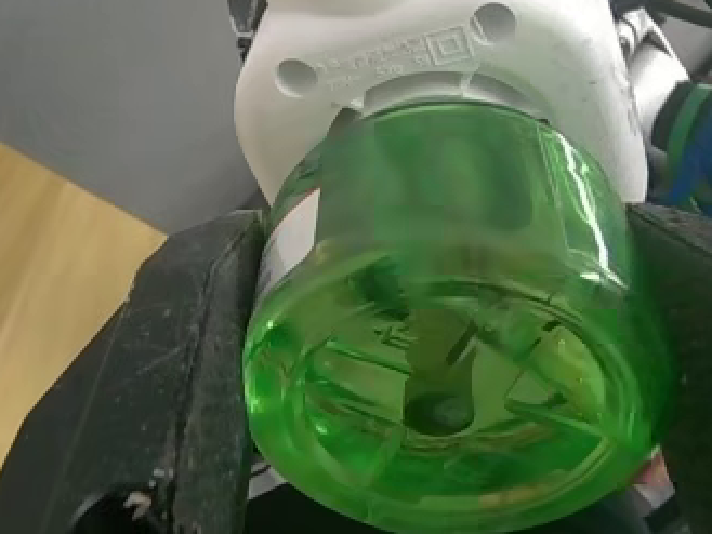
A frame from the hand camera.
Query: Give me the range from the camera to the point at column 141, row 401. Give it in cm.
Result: Maybe 6.5 cm.
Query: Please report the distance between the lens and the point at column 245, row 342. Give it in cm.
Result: Close to 8.4 cm.
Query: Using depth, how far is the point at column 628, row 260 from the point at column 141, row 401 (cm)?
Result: It comes to 4.8 cm.
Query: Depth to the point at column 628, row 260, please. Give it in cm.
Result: Its depth is about 8.4 cm.
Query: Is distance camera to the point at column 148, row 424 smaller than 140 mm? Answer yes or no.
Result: Yes.
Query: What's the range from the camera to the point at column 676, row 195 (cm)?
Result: That's 35.5 cm.
